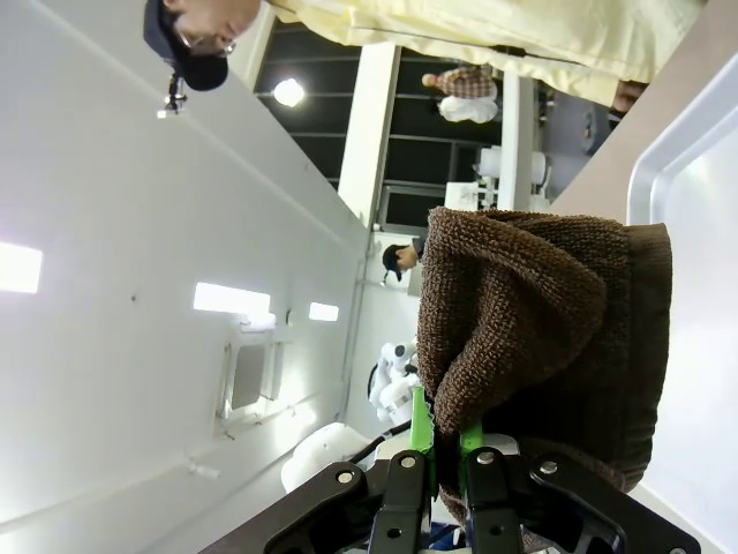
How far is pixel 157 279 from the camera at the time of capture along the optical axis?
2.131 m

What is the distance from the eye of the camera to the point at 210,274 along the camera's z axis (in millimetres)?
2645

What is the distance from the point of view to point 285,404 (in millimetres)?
4018

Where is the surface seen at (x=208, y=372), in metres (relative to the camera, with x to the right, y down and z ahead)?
(-1.049, 0.559, 2.691)

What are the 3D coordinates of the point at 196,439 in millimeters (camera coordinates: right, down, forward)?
(-1118, 1004, 2566)

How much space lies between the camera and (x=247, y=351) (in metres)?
3.213

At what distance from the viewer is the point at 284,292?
3.788 metres

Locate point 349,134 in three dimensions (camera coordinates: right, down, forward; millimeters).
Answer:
(-193, -2332, 6041)

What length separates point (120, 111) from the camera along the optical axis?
5.410 ft

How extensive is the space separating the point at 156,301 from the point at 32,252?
874 mm

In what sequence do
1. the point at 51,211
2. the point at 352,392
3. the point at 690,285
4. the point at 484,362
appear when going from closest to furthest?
1. the point at 484,362
2. the point at 690,285
3. the point at 51,211
4. the point at 352,392

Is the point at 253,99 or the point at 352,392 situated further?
the point at 352,392

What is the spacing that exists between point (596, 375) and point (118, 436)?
90.87 inches

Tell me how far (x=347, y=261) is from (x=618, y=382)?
5481mm

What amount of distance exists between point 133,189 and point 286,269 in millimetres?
2008

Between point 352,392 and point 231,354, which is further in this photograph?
point 352,392

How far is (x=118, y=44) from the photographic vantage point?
148.6 centimetres

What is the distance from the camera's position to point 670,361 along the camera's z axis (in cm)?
31.3

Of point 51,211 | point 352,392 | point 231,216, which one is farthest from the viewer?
point 352,392

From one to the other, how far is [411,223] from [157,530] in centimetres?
509.8

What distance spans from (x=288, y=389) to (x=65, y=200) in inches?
118.10

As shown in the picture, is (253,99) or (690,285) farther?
(253,99)

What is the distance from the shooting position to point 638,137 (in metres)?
0.427
